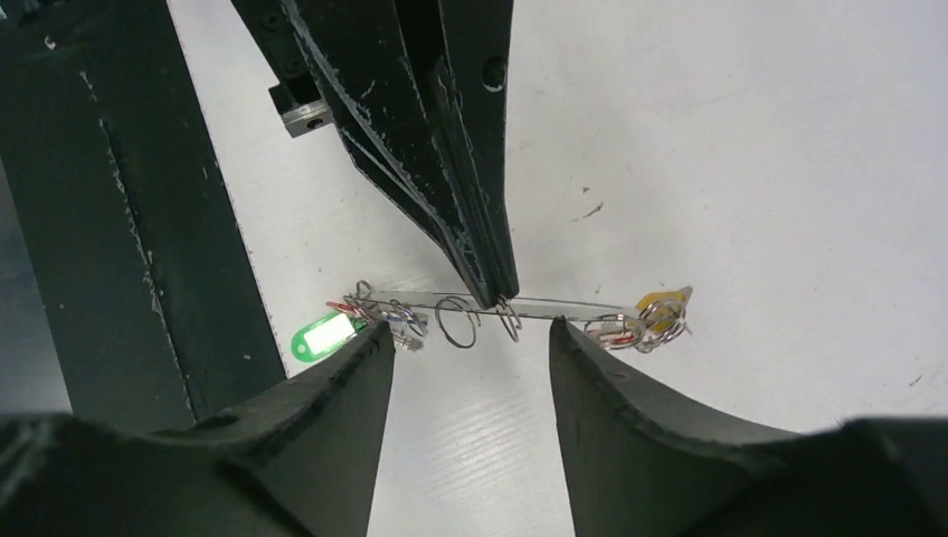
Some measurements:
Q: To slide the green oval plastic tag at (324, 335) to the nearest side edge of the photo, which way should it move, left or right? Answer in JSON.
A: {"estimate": "left"}
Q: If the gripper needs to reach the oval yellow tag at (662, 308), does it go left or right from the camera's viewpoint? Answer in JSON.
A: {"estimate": "right"}
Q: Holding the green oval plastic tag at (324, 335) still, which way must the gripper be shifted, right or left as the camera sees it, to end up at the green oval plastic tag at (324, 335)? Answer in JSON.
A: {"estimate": "left"}
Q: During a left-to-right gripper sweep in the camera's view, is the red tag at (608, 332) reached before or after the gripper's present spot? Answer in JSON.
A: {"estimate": "after"}
